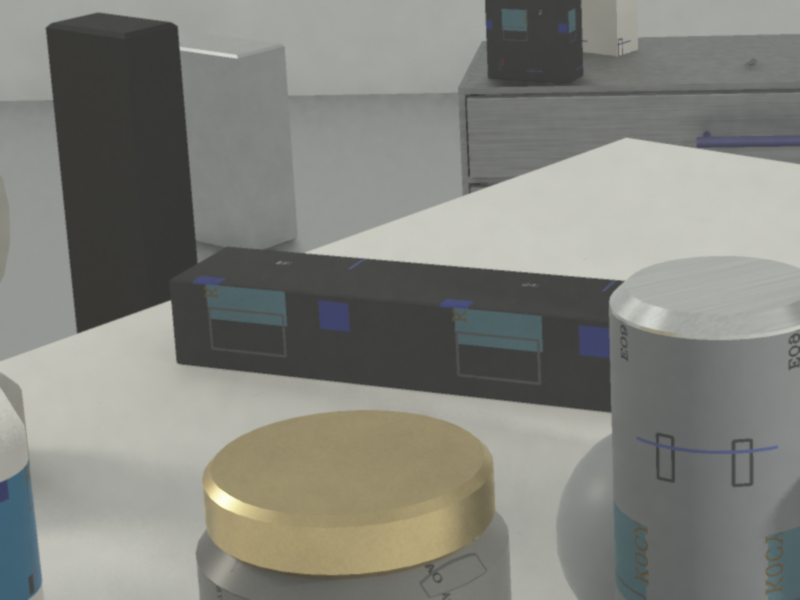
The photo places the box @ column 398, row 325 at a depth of 84.2cm.
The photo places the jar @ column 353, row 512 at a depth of 47.0cm.
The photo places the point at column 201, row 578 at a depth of 49.5cm.
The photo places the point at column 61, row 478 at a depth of 78.2cm.
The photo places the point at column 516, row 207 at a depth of 108.7cm.
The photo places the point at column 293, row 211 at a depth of 342.1cm.
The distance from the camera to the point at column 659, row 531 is 52.4cm.
